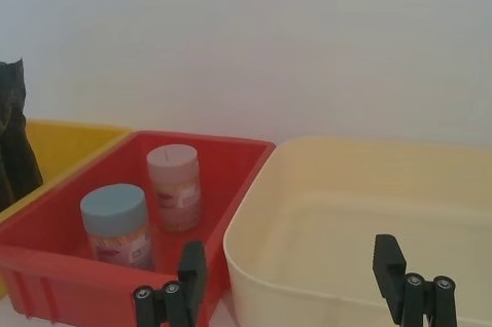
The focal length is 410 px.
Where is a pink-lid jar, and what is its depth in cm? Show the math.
Position in the image: (173, 166)
Endpoints: (170, 145), (181, 231)
Apparent size = sqrt((181 - 170)^2 + (231 - 145)^2) = 87 px
Physical size ≈ 8.8 cm
Depth = focal length * physical size / apparent size = 410 * 8.8 / 87 = 41.5 cm
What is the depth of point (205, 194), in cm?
48.3
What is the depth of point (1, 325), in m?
0.314
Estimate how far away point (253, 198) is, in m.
0.355
